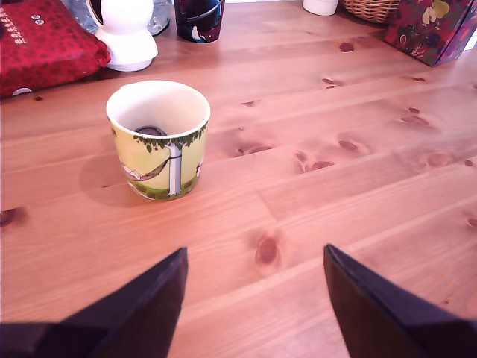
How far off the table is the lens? 24.7 centimetres
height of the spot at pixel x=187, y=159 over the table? 5.1 centimetres
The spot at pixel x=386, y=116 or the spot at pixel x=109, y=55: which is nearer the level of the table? the spot at pixel x=386, y=116
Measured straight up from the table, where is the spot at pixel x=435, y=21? 6.9 centimetres
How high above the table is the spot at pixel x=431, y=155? 0.0 centimetres
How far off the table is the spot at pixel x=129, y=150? 6.2 centimetres
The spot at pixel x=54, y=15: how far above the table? 5.5 centimetres
